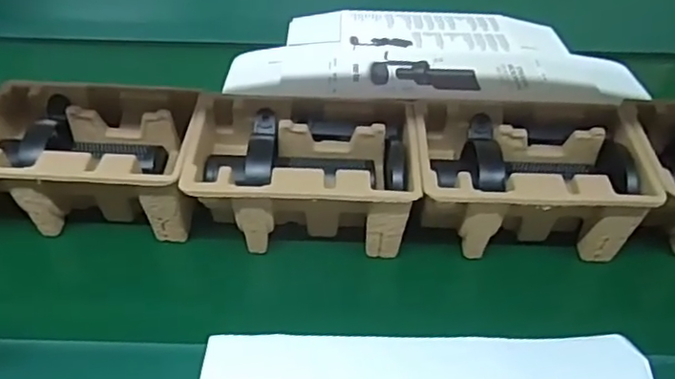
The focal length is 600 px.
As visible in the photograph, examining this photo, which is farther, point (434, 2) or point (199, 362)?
point (434, 2)

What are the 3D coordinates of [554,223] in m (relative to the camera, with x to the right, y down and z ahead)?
(0.229, 0.036, 0.636)

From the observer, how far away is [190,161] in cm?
57.6

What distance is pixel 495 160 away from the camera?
1.954 feet

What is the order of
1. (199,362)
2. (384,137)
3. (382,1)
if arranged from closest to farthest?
1. (199,362)
2. (384,137)
3. (382,1)

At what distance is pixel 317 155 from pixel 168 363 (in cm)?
25.3

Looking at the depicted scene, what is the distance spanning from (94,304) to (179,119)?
0.797 feet

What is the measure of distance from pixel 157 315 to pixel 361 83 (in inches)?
14.00

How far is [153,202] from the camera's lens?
598 millimetres

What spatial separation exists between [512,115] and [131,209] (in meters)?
0.425

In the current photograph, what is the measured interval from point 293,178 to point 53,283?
1.119 feet

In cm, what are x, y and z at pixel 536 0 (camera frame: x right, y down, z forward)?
(41.8, -39.8, 127.5)

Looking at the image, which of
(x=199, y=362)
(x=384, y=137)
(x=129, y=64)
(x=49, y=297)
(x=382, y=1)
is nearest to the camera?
(x=199, y=362)

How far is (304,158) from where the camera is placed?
25.13 inches

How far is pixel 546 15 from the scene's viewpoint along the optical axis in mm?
1277

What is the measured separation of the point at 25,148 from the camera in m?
0.596

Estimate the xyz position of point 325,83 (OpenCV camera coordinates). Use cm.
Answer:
(-1.4, -12.1, 68.9)

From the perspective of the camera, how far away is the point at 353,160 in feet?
2.075

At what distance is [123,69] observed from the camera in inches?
45.23

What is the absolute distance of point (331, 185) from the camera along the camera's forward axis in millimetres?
566

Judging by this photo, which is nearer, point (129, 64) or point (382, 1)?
point (129, 64)

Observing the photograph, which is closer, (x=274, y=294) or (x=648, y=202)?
(x=648, y=202)

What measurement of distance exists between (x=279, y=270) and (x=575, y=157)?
337 mm
